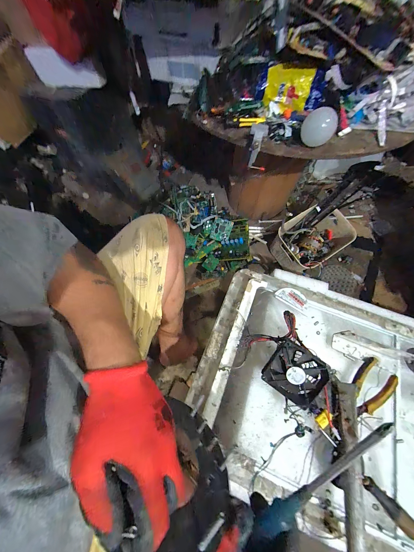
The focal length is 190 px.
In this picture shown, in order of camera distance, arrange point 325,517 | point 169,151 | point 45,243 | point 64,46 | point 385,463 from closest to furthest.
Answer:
point 45,243 < point 325,517 < point 385,463 < point 64,46 < point 169,151

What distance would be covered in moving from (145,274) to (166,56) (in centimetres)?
59.8

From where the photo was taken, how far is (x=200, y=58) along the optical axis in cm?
46.4

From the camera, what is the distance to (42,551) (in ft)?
0.573

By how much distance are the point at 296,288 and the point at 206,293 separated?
0.405 meters

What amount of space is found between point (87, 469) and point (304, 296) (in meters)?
0.466

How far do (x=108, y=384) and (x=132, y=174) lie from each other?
3.232ft

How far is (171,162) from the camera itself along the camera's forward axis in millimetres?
1138

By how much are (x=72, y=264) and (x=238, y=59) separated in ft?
1.826

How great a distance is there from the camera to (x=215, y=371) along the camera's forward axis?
39.0 cm

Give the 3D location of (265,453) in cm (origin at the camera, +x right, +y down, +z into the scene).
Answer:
(10.3, 31.7, 33.4)

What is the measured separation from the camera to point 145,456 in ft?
0.534

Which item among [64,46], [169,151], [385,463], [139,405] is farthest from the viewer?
[169,151]

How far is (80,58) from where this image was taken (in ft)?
2.237

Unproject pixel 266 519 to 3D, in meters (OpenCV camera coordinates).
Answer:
(0.063, 0.258, 0.199)

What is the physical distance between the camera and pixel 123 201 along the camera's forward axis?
3.453 feet

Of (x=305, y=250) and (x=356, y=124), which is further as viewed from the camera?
(x=305, y=250)

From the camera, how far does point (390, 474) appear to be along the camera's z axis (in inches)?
12.88

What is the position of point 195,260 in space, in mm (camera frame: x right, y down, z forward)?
(-51, -70, 836)

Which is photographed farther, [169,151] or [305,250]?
[169,151]

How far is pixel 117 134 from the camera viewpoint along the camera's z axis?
3.600 ft

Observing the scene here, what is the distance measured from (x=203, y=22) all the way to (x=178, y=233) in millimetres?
481

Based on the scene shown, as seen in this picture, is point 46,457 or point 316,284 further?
point 316,284
